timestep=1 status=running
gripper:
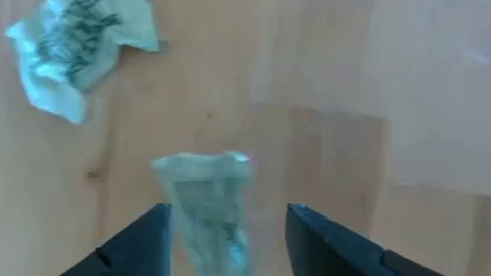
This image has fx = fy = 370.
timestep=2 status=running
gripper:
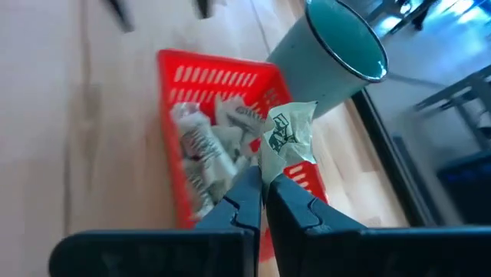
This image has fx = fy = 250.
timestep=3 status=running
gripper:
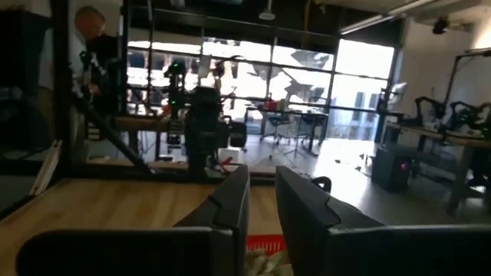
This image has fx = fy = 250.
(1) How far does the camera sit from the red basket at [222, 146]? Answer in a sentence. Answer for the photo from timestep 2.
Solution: The range from the camera to the red basket at [222, 146] is 0.188 m.
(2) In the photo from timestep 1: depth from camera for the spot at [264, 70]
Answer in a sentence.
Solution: The photo places the spot at [264, 70] at a depth of 0.122 m.
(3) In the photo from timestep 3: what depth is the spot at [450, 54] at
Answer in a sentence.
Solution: The distance from the camera to the spot at [450, 54] is 3.944 m.
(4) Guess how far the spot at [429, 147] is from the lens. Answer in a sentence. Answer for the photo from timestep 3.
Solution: The estimated depth of the spot at [429, 147] from the camera is 3.387 m.
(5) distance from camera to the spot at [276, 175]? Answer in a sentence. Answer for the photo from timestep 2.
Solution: Seen from the camera, the spot at [276, 175] lies at a depth of 0.096 m.
